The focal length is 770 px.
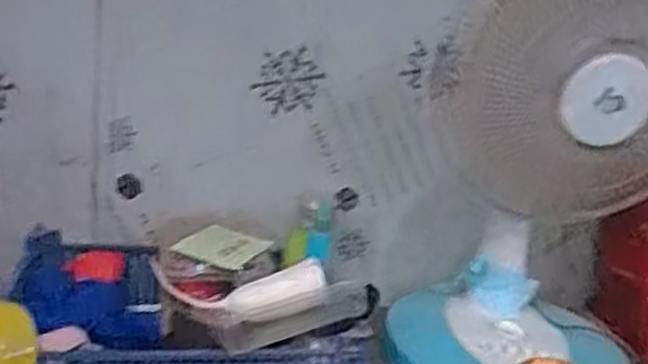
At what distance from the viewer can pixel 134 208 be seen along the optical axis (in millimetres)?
1016

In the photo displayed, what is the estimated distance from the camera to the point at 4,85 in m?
0.938

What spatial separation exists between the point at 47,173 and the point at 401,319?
1.619 feet

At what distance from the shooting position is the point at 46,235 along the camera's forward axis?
0.995 metres

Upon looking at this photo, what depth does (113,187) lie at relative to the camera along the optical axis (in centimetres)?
100.6

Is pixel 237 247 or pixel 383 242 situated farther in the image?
pixel 383 242

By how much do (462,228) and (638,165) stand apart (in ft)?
1.026

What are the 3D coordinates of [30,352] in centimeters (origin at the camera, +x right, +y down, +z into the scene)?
(-27.5, 16.0, 72.8)

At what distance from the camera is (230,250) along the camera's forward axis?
0.897 meters

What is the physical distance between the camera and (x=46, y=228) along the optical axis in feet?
3.368

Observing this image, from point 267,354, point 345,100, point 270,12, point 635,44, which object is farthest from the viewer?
point 345,100

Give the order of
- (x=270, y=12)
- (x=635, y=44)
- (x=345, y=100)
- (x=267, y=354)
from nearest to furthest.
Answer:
(x=635, y=44)
(x=267, y=354)
(x=270, y=12)
(x=345, y=100)

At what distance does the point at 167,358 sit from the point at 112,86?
356mm

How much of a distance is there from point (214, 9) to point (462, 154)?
0.366m

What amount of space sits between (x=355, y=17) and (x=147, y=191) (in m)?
0.355

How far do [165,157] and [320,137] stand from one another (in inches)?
7.94

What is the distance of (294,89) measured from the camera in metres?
0.963

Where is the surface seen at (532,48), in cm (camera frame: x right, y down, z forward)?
(19.0, -12.2, 69.3)

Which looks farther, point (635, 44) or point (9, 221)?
point (9, 221)

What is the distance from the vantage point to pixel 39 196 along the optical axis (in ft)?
3.338

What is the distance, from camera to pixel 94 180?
1.004 m

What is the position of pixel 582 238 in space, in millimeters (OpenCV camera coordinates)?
(366, 80, 1091)
